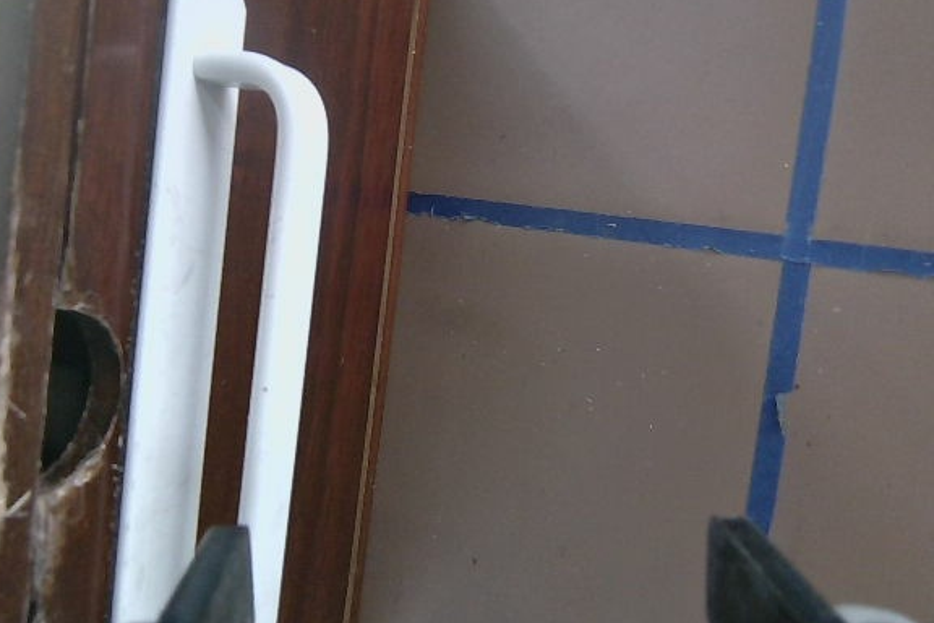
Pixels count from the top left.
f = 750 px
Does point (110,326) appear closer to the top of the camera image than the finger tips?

yes

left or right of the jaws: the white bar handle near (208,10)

left

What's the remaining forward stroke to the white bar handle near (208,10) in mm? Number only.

30

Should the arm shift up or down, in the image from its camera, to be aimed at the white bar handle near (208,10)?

up

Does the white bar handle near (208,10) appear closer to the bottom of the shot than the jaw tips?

no

